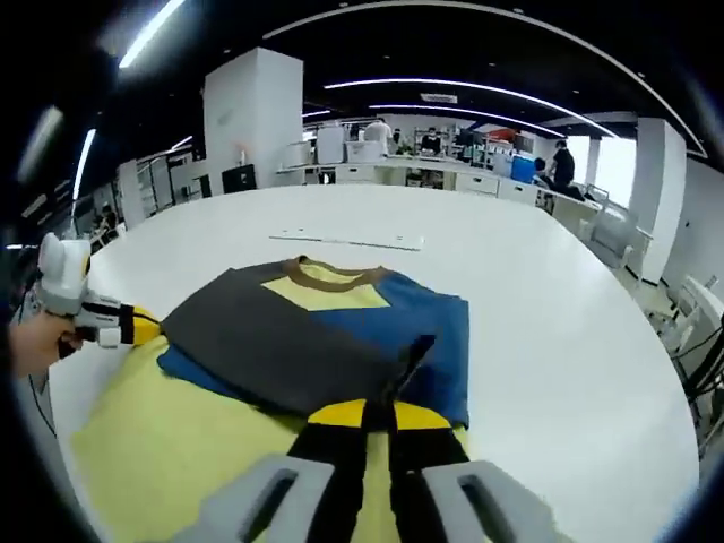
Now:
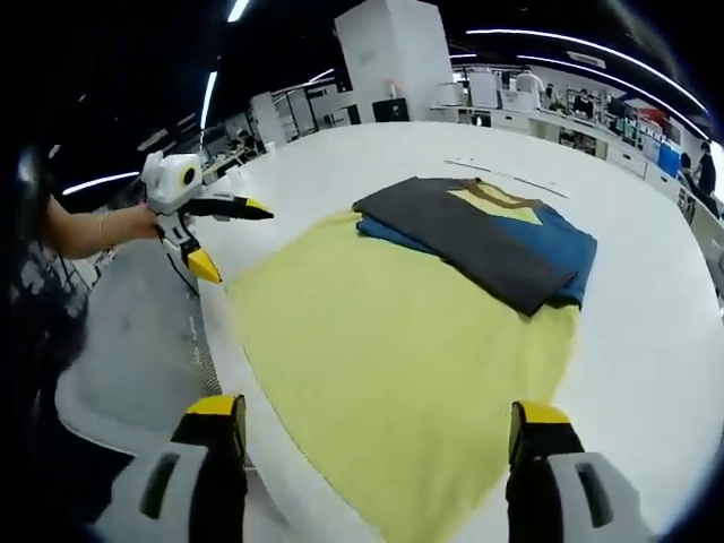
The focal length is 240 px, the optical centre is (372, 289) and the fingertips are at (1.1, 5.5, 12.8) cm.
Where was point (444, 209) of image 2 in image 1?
[251, 318]
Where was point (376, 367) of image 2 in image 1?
out of view
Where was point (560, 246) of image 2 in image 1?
[418, 330]
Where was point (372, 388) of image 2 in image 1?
out of view
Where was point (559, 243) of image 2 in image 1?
[416, 327]
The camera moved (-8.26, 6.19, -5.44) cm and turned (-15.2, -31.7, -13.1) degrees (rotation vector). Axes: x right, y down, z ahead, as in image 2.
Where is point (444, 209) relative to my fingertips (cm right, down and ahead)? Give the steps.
Match in image 1: (251, 318)
Lens distortion: too large to triangulate
Depth by eye ≈ 31.3 cm
Right of the camera ≈ 10.0 cm
Down from the camera ≈ -11.2 cm
From the fingertips = (right, down, depth) - fingertips = (10.0, -11.2, 31.3) - (1.1, 5.5, 12.8) = (8.9, -16.7, 18.5) cm
Between the fingers? no
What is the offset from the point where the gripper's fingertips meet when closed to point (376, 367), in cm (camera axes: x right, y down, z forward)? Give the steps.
Match in image 1: out of view, so can't triangulate
Depth by eye ≈ 17.8 cm
Right of the camera ≈ 0.2 cm
Down from the camera ≈ 6.0 cm
From the fingertips = (right, down, depth) - fingertips = (0.2, 6.0, 17.8) - (1.1, 5.5, 12.8) = (-0.9, 0.5, 5.0) cm
Between the fingers? no
